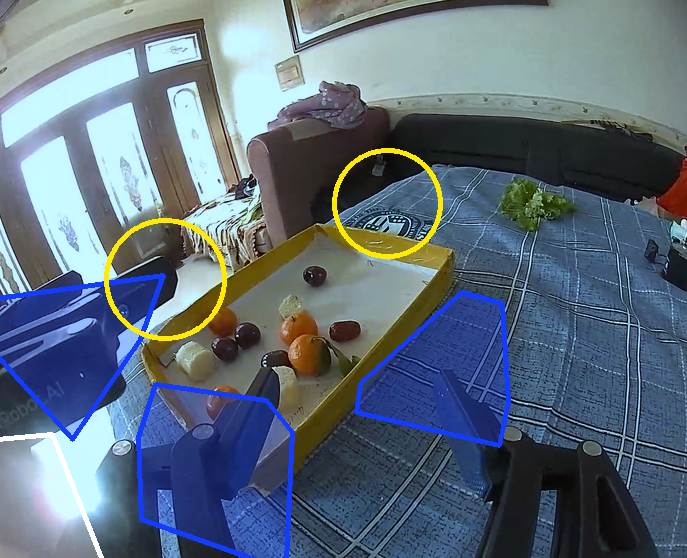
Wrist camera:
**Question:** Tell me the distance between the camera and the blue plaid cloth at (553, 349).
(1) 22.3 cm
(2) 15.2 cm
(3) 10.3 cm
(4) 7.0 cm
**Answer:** (1)

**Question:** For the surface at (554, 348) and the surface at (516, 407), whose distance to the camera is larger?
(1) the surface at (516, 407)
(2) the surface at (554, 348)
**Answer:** (2)

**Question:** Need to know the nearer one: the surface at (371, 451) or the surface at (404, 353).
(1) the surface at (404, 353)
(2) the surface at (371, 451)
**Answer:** (2)

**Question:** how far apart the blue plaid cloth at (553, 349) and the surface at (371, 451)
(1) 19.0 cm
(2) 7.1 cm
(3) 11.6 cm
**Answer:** (1)

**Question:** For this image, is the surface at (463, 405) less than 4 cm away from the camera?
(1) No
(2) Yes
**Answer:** (1)

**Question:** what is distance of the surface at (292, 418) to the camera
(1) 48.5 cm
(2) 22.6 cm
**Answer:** (2)

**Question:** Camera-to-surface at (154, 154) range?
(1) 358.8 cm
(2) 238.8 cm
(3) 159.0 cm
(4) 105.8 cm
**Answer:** (2)

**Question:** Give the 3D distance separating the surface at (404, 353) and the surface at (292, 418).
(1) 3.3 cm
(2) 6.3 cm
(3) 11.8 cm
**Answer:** (3)

